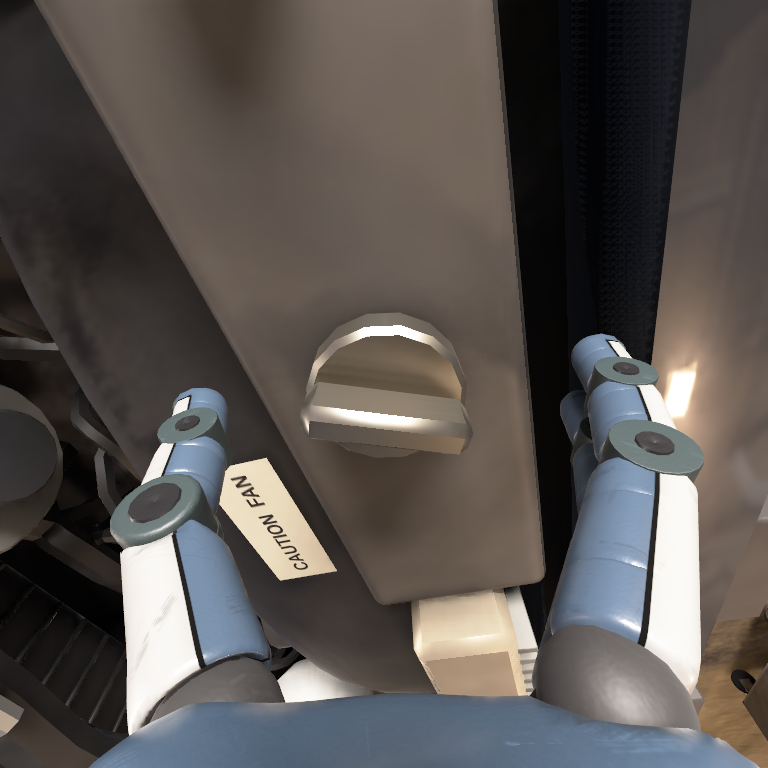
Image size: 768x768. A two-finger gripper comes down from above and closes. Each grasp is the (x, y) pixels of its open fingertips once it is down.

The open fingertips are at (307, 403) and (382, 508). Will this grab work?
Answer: No

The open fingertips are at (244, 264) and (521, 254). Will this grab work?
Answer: No

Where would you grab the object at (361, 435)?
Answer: [[269, 359], [499, 392]]

